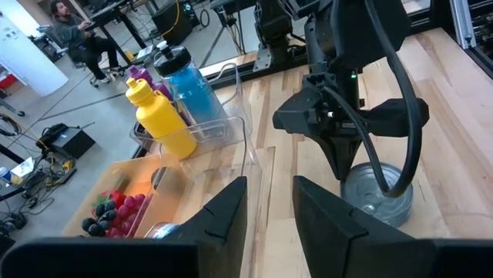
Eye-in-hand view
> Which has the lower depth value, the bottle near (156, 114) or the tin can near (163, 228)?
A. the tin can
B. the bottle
A
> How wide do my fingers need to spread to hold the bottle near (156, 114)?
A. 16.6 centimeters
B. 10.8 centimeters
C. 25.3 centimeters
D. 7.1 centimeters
D
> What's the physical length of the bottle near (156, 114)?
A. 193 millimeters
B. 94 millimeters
A
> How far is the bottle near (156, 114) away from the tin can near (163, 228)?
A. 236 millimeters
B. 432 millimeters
A
